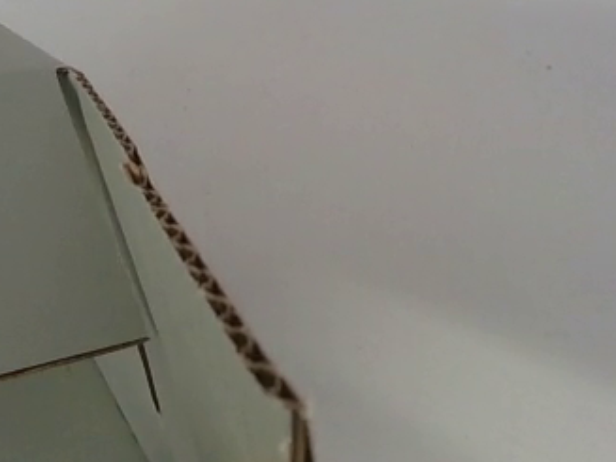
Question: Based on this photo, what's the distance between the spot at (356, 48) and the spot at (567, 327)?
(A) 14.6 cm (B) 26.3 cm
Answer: A

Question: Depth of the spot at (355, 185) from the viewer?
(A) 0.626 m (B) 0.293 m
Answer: B

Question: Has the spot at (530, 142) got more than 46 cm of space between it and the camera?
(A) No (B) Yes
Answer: A

